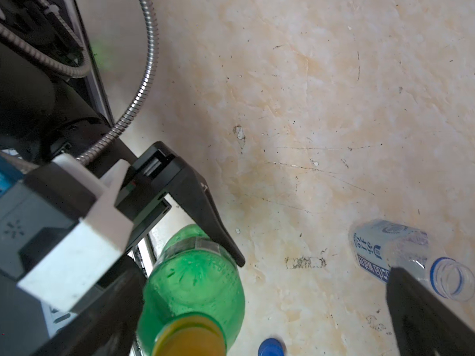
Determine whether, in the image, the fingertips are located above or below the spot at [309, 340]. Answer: Above.
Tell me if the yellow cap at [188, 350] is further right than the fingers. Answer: No.
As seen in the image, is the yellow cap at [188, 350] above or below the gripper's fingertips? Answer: Below.
